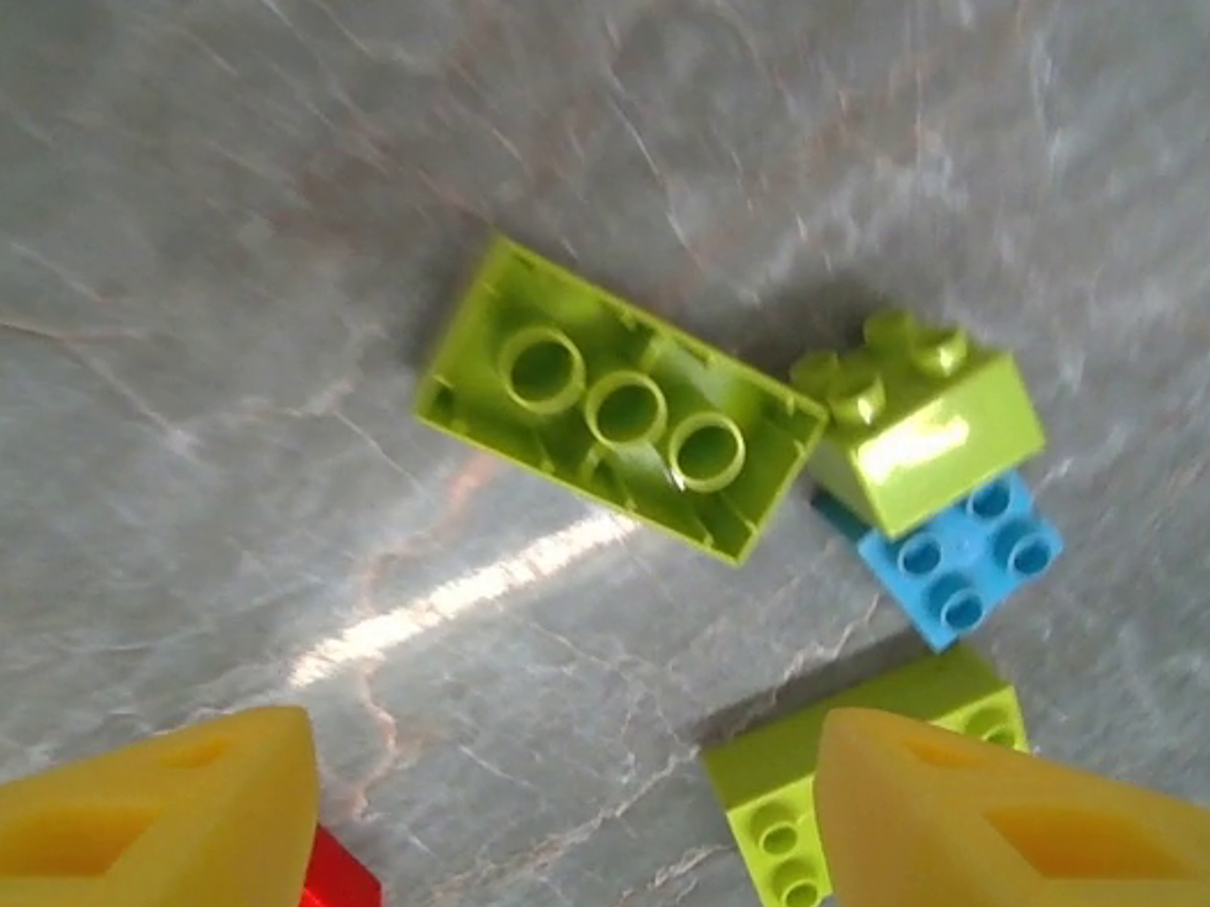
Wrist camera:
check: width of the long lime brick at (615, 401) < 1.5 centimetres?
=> no
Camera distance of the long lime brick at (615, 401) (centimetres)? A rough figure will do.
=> approximately 15 centimetres
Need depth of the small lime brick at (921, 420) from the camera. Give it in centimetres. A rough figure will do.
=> approximately 15 centimetres
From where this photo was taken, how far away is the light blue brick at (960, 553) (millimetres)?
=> approximately 168 millimetres
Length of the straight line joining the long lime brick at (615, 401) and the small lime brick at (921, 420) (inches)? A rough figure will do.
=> approximately 2 inches
